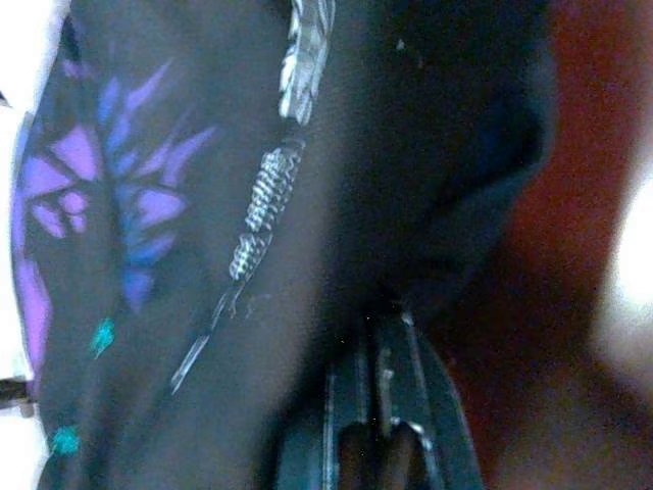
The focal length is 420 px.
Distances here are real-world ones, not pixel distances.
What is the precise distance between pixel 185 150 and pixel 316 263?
0.09m

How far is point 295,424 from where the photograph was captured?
63mm

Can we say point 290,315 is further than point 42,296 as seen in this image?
No

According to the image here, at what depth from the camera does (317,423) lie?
0.205 ft

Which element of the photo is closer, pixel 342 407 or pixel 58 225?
pixel 342 407

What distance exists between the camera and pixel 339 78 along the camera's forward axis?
2.54 inches

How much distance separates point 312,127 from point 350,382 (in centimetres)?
4.1

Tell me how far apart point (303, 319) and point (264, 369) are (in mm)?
10

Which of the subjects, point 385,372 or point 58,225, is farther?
point 58,225

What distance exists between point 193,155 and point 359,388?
0.10 metres

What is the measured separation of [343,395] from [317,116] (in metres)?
0.04

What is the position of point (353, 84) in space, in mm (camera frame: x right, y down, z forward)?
(4, -25, 64)

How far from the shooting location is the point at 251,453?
6.5 centimetres

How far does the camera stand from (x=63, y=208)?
0.21 meters

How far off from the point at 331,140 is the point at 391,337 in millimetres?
34

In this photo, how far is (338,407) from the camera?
0.207 ft

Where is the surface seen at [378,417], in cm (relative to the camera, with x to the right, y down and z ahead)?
(0.7, 2.6, 6.3)

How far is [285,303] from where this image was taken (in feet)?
0.22

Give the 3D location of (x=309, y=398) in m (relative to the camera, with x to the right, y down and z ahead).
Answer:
(-0.003, 0.024, 0.065)

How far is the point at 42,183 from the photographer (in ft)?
0.69

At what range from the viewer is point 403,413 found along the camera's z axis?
0.06m
